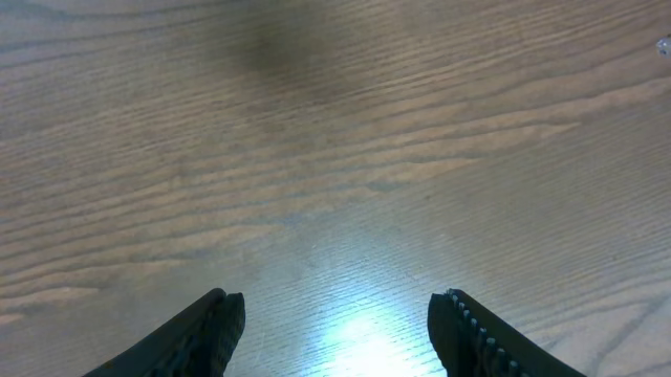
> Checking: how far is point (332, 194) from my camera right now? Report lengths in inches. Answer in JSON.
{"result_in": 12}
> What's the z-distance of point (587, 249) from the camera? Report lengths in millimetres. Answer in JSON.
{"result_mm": 316}
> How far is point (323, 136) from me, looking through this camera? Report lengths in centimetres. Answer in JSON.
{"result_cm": 30}
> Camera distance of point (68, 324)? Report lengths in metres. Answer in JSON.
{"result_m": 0.28}
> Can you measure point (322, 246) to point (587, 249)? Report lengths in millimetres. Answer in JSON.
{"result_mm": 248}
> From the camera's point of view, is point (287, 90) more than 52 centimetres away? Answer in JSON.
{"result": false}
